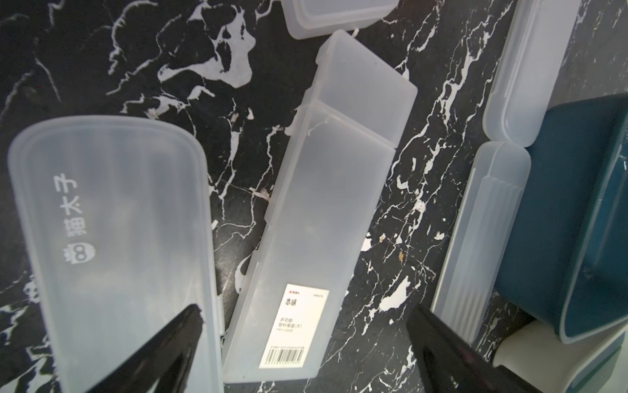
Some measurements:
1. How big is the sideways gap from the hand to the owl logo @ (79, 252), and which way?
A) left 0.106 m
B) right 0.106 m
A)
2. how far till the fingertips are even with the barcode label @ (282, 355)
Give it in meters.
0.021 m
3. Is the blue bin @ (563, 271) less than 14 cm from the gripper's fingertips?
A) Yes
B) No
B)
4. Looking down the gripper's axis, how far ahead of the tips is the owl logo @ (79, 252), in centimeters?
1.7 cm
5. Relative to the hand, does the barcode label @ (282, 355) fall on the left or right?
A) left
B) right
A)
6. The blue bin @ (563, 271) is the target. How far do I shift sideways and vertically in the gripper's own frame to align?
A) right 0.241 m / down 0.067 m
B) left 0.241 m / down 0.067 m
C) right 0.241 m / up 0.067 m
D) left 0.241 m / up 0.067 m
A)
